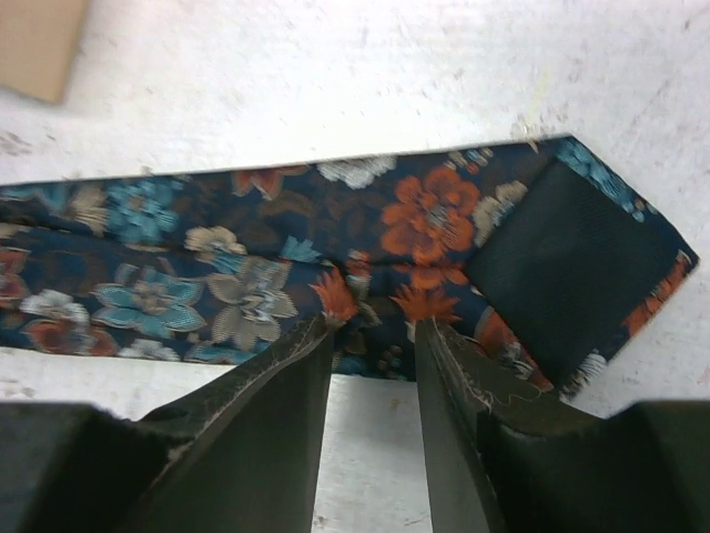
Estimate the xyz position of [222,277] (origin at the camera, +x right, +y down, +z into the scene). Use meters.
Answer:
(-0.046, 0.004, 0.172)

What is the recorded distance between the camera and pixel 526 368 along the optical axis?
0.493ft

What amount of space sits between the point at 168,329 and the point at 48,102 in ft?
0.35

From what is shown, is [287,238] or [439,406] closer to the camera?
[439,406]

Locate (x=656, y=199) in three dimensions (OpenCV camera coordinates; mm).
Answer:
(95, -21, 145)

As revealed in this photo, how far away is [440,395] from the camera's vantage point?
0.10m

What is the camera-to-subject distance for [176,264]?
0.17m

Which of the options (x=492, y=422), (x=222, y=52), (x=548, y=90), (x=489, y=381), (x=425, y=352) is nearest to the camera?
(x=492, y=422)

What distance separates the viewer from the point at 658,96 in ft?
0.47

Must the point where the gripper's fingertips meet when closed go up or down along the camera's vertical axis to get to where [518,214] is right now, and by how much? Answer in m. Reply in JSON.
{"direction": "up", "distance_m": 0.035}

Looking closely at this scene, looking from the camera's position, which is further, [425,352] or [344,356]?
[344,356]

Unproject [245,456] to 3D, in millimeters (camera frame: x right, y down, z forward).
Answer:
(-14, 24, 62)

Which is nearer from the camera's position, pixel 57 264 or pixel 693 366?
pixel 693 366

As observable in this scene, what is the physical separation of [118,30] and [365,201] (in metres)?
0.12

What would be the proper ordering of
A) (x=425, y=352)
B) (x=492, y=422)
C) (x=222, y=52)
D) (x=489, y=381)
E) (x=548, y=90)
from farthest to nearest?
(x=222, y=52), (x=548, y=90), (x=425, y=352), (x=489, y=381), (x=492, y=422)

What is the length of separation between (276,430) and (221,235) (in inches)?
4.40

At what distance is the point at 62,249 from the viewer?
0.18 meters

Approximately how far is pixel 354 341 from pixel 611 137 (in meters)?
0.11

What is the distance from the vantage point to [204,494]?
54 millimetres

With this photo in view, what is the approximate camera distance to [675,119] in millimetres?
144

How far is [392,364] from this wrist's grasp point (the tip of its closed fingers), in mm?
21

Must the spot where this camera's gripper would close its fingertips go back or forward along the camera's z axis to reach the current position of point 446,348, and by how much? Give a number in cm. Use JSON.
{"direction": "back", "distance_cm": 4.0}

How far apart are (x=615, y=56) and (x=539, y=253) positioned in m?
0.07

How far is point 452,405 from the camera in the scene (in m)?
0.08

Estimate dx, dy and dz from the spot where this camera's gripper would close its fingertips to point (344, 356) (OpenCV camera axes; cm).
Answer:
(-0.9, 1.3, 1.7)

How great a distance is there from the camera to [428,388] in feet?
0.40

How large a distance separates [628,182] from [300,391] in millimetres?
121
